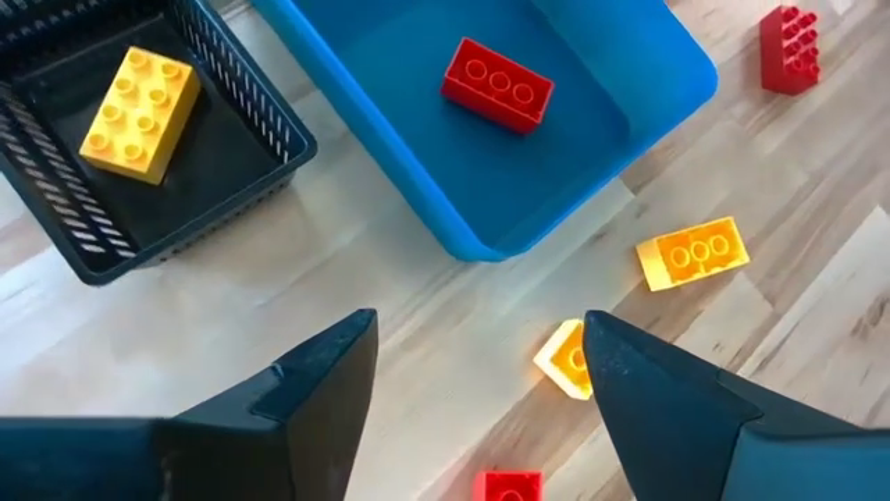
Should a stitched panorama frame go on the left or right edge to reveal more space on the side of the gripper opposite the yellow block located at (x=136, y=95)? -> right
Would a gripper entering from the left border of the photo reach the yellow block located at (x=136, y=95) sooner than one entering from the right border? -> yes
